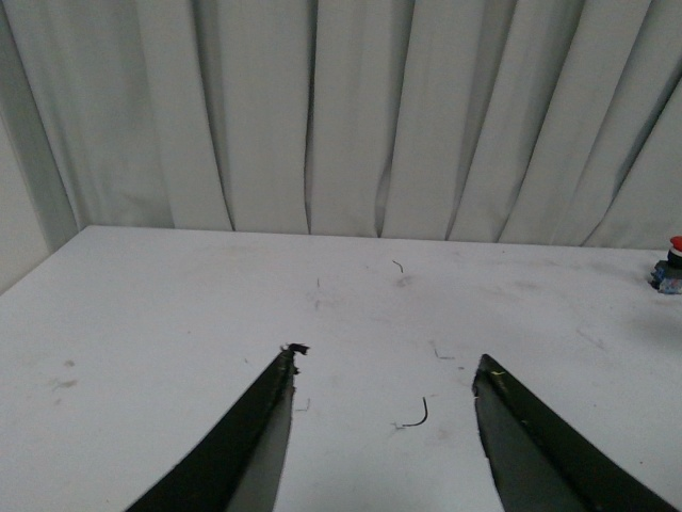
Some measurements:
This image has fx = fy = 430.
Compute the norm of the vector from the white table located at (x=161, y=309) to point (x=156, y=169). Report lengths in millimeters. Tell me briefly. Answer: Straight-line distance, the white table located at (x=161, y=309) to point (x=156, y=169): 235 mm.
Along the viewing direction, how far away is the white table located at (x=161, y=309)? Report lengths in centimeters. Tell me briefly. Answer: Measured from the camera, the white table located at (x=161, y=309) is 51.3 cm away.
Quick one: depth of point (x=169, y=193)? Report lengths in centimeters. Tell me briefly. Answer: Looking through the camera, point (x=169, y=193) is about 64.3 cm away.
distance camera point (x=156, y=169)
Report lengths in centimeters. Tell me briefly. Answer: Along the camera's viewing axis, point (x=156, y=169) is 62.9 cm out.
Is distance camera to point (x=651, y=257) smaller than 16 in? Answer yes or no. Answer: No.
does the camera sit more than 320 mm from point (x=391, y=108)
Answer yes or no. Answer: Yes.
